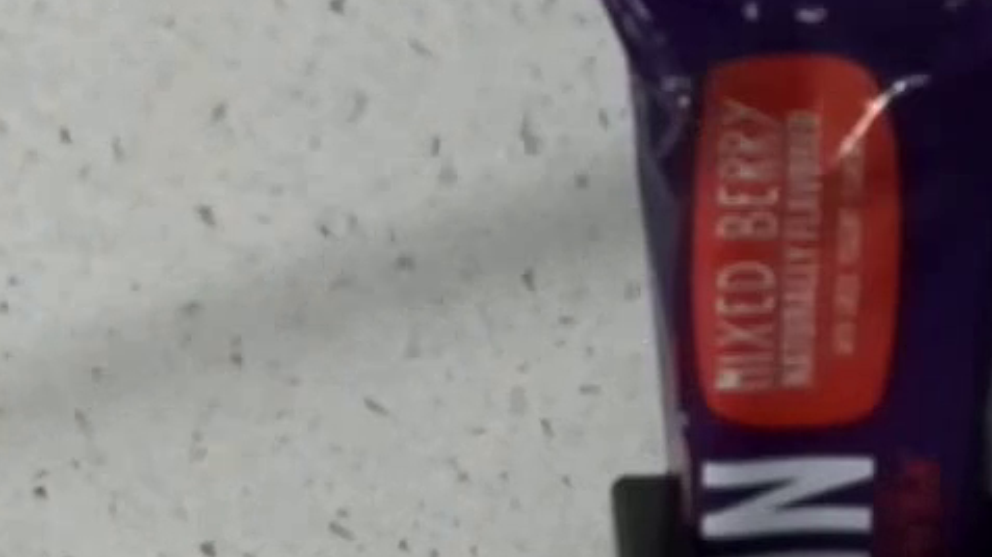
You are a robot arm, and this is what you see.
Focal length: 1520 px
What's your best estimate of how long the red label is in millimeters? 35 mm.
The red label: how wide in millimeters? 18 mm.
